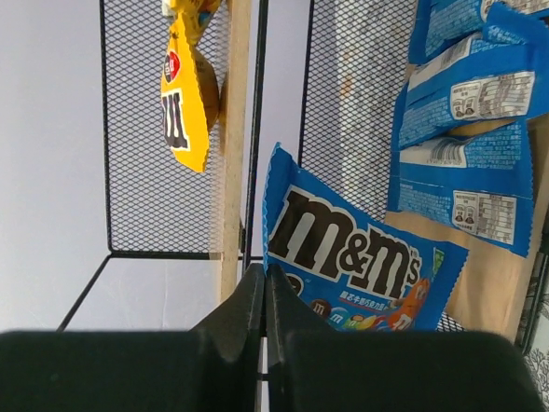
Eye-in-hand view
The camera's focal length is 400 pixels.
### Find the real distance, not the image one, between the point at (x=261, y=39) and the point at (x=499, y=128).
130 millimetres

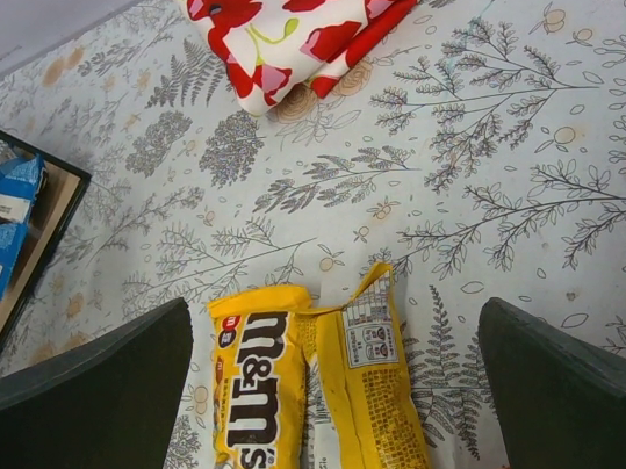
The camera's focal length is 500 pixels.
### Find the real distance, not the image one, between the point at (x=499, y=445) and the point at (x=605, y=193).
114 millimetres

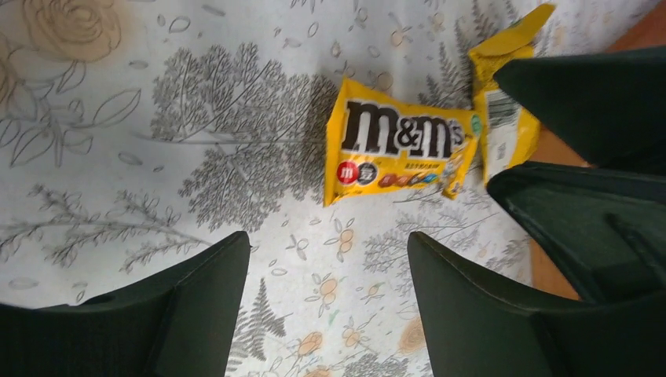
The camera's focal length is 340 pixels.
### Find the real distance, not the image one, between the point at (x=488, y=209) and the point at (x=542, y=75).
171 millimetres

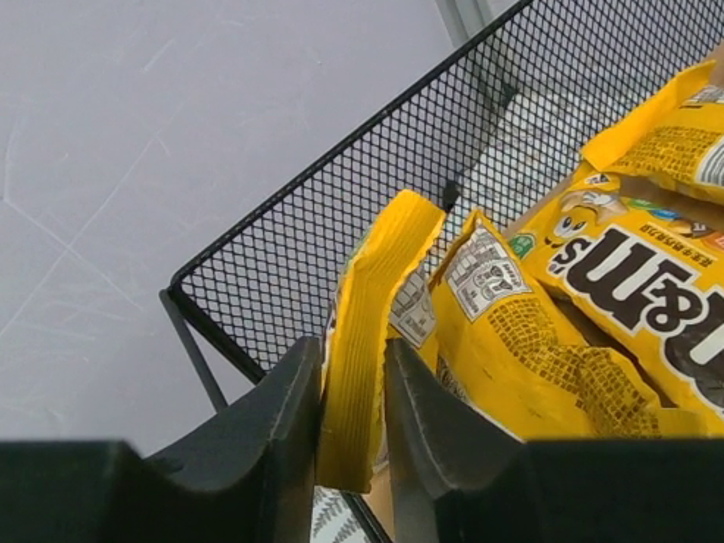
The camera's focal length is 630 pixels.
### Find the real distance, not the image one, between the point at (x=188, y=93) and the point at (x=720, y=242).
305 millimetres

